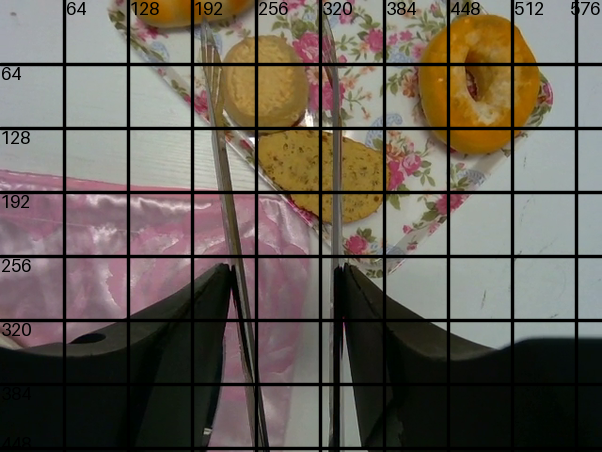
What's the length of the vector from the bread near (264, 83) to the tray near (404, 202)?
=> 5.6 inches
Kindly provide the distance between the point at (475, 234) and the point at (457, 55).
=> 5.5 inches
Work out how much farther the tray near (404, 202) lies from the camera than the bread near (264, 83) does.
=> 1.9 inches
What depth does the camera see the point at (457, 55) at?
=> 10.2 inches
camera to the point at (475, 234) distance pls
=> 11.9 inches
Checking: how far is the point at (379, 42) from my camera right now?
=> 11.4 inches
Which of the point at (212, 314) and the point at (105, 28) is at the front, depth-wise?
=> the point at (212, 314)
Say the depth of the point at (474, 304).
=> 12.0 inches
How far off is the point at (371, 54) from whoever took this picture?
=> 11.4 inches
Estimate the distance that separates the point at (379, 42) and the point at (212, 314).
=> 10.3 inches
